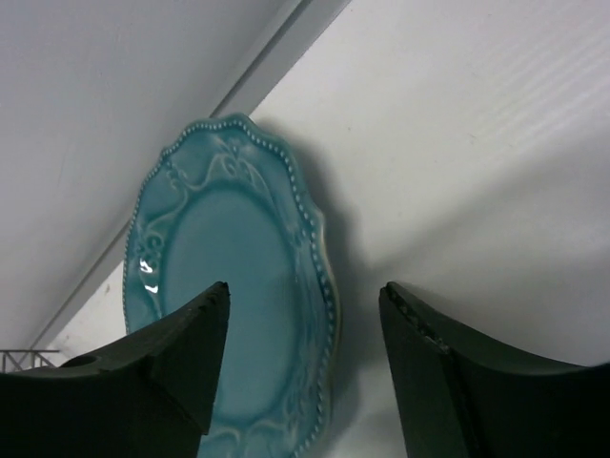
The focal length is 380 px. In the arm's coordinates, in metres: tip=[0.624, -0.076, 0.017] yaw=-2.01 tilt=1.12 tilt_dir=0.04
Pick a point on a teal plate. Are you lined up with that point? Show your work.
Teal plate: at (225, 212)
Going straight down, the gripper lands at: (310, 289)
Error right in the picture ≈ -0.076 m
Error up in the picture ≈ 0.039 m
Picture right, in the arm's axes = (cos(yaw), sin(yaw)) = (cos(-2.01), sin(-2.01)) = (-0.425, -0.905)
Picture up, in the arm's axes = (-sin(yaw), cos(yaw)) = (0.905, -0.425)
Move = error right × picture right + error up × picture up = -0.076 × (-0.425, -0.905) + 0.039 × (0.905, -0.425) = (0.068, 0.052) m
Target = tip + move = (0.624, -0.076) + (0.068, 0.052) = (0.692, -0.024) m
Distance to move = √(0.068² + 0.052²) = 0.086 m
Lined up (within 0.02 m)? 0.086 ≥ 0.02, so no
